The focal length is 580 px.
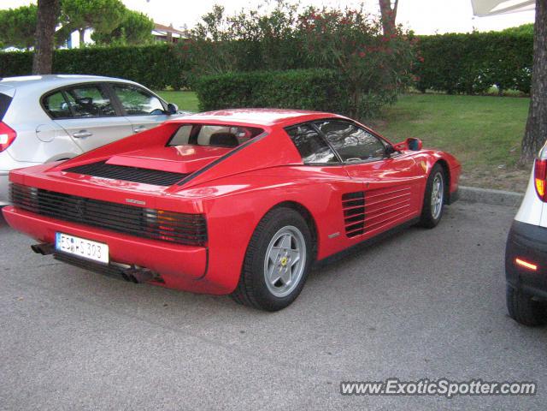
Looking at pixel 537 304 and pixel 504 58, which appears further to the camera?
pixel 504 58

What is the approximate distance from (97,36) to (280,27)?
138 feet

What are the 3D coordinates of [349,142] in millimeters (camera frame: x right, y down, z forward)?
(634, -527, 4875)

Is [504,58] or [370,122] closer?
[370,122]

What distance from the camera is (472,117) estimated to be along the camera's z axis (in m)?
11.1

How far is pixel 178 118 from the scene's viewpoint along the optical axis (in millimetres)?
4855

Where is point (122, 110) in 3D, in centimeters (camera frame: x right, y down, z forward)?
(-185, -116, 712)

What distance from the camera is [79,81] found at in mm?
6637

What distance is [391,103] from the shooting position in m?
11.2

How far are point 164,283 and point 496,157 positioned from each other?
6275 mm

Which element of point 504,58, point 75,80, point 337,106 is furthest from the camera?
point 504,58

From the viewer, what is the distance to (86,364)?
317 cm

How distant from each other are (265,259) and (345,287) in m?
0.97

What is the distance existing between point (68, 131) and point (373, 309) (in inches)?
156

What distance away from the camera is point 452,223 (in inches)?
243

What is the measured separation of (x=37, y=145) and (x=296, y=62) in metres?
6.64

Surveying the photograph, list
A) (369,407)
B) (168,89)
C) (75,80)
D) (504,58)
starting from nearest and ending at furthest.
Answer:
(369,407)
(75,80)
(504,58)
(168,89)

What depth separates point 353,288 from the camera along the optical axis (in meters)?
4.35

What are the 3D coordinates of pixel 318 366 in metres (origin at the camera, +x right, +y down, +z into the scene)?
(0.24, 0.87, 3.16)

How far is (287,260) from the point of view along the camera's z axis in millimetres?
3920

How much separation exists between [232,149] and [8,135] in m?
2.84

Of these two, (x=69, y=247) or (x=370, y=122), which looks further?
(x=370, y=122)

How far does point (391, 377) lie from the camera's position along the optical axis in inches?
120
